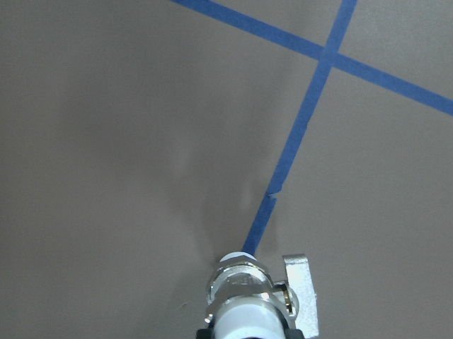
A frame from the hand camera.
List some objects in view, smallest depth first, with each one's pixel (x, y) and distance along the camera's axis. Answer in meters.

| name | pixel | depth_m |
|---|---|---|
| blue tape | [296, 44] | 0.227 |
| blue tape | [376, 76] | 0.231 |
| blue tape | [293, 143] | 0.234 |

